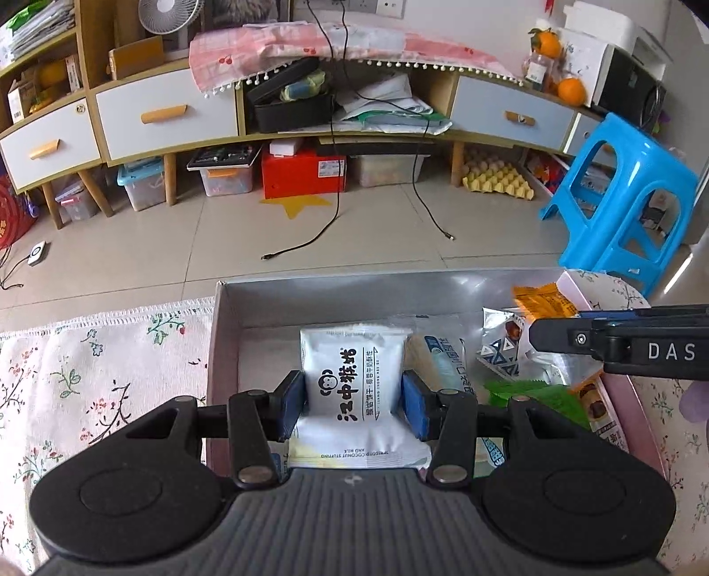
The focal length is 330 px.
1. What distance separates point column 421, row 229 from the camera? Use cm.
83.1 centimeters from the camera.
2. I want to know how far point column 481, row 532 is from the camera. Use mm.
43 millimeters.
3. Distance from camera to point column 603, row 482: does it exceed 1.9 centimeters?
yes
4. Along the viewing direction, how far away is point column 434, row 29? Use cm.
Approximately 75.6 centimeters.
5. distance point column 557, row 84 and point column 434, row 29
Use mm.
Straight line: 435 millimeters.
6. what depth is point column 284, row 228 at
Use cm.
I'd say 78.9 centimeters.
